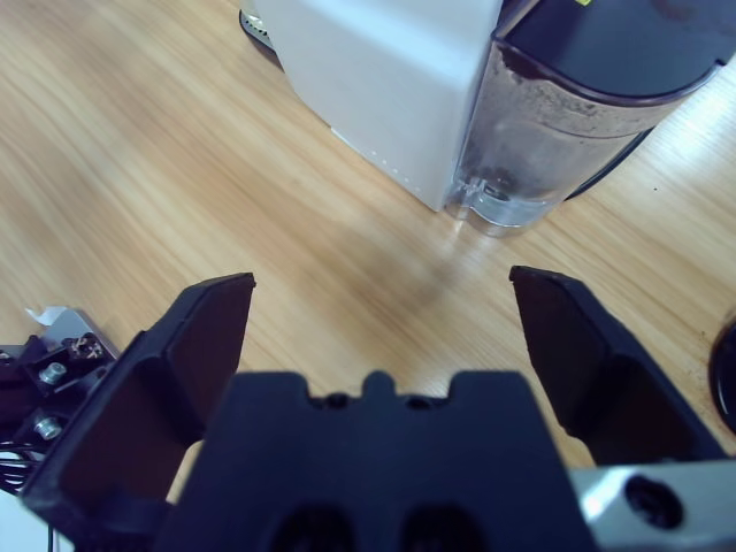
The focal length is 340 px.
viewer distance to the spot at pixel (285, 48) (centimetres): 24.6
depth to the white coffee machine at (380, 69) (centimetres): 18.1
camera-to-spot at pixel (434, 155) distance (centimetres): 21.3
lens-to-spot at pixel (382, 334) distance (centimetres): 28.1
